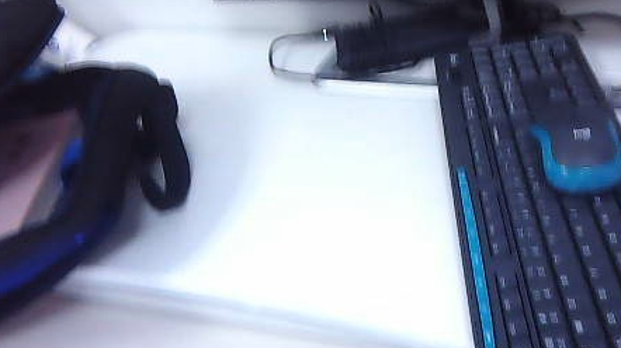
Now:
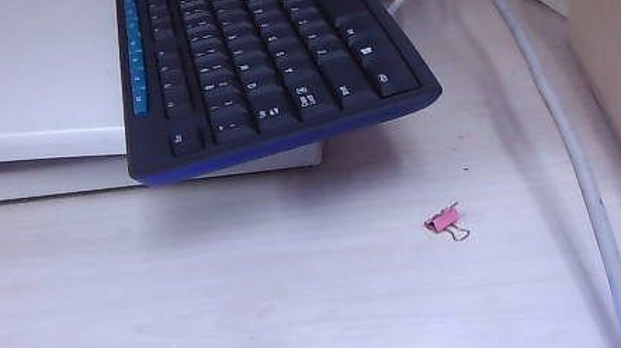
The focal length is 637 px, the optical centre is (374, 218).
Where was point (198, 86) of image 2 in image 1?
[538, 334]
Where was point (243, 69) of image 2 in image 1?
[578, 328]
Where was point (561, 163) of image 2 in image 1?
out of view
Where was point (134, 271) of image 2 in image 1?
out of view
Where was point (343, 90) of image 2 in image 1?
out of view
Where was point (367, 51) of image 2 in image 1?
out of view
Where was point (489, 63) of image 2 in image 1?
out of view
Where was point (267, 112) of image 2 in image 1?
out of view
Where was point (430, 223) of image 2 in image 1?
out of view
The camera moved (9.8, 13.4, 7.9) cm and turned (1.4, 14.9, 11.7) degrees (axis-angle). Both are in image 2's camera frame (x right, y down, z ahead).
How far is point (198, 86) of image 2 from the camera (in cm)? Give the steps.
Same point in image 1: (538, 334)
Lens distortion: small
Corrected for the turn = (538, 334) rotated by (-1.4, -14.9, -11.7) degrees = (391, 328)
Parallax in y = 328 - 86 = 242 px
Pixels from centre = 328 - 218 = 110 px
Depth = (focal length * move down - pixels from centre * move ahead) / parallax = (637 * 13.4 - 110 * 7.9) / 242 = (8535.8 - 869) / 242 = 7666.8 / 242 = 31.7 cm
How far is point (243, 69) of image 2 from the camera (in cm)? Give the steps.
Same point in image 1: (578, 328)
Lens distortion: small
Corrected for the turn = (578, 328) rotated by (-1.4, -14.9, -11.7) degrees = (426, 313)
Parallax in y = 313 - 69 = 244 px
Pixels from centre = 313 - 218 = 95 px
Depth = (focal length * move down - pixels from centre * move ahead) / parallax = (637 * 13.4 - 95 * 7.9) / 244 = (8535.8 - 750.5) / 244 = 7785.3 / 244 = 31.9 cm
